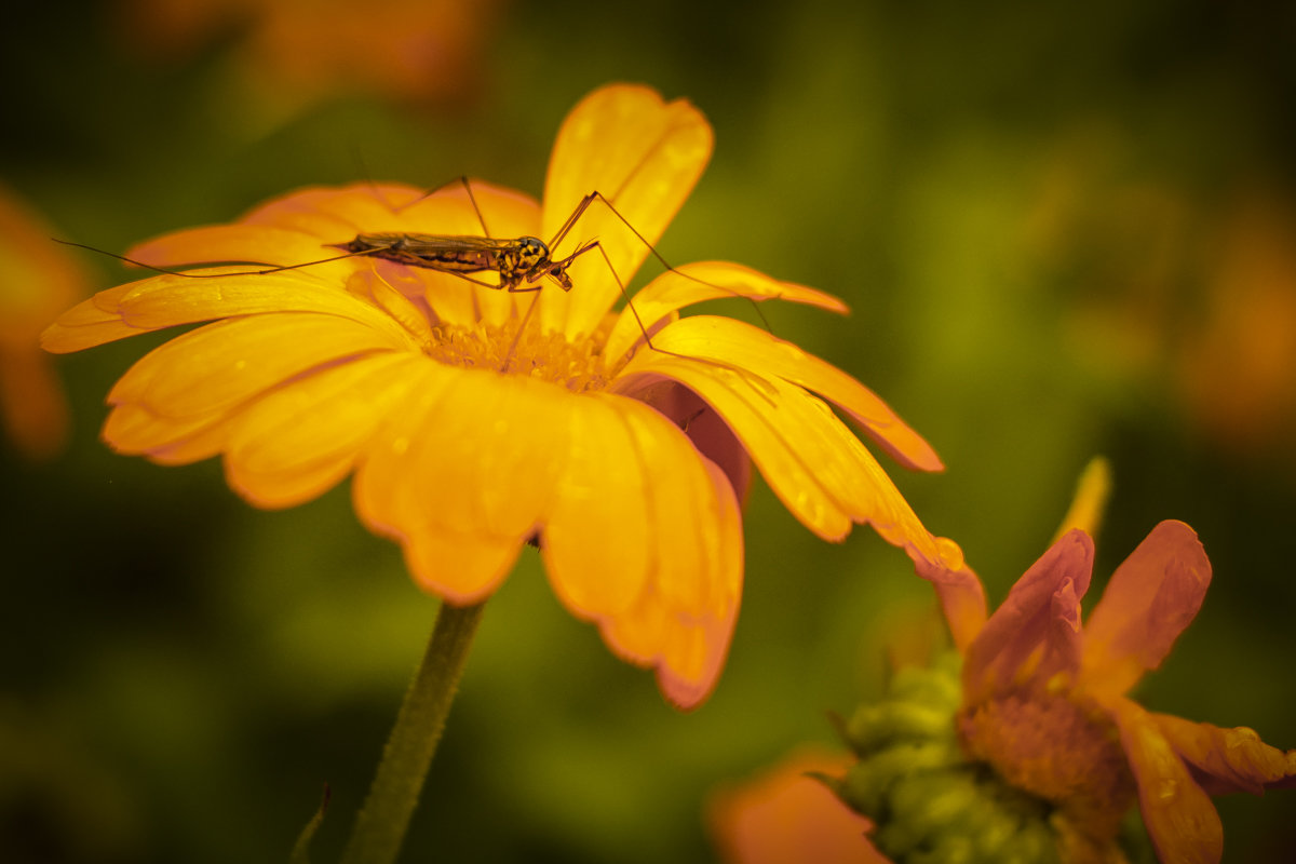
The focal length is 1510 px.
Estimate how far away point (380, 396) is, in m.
0.07
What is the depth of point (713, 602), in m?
0.07
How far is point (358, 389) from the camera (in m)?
0.07
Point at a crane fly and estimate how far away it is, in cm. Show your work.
Location: (478, 259)
Edge pixels: (69, 244), (753, 300)
Apparent span = √((753 - 69)² + (300 - 244)²) = 686 px
True span ≈ 4.5 cm
Depth = focal length × true span / apparent span = 1510 × 4.5 / 686 = 9.9 cm
